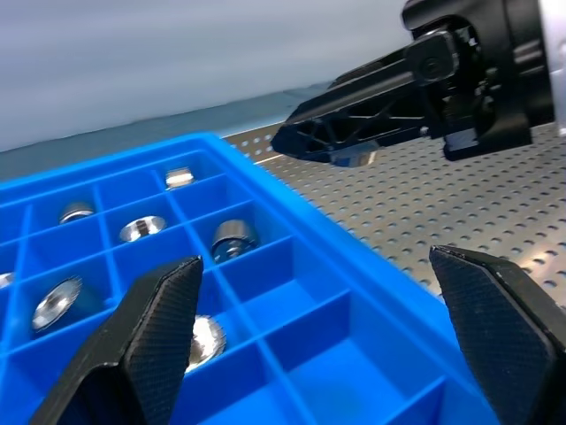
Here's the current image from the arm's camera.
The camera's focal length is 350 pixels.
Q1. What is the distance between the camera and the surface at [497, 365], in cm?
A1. 7.3 centimeters

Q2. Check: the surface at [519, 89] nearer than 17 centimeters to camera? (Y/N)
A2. Y

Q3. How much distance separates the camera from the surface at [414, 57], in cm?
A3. 11.7 centimeters

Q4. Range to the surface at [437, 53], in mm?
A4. 113 millimeters

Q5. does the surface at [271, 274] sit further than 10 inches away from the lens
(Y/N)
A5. N

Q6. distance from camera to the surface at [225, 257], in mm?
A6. 222 millimeters

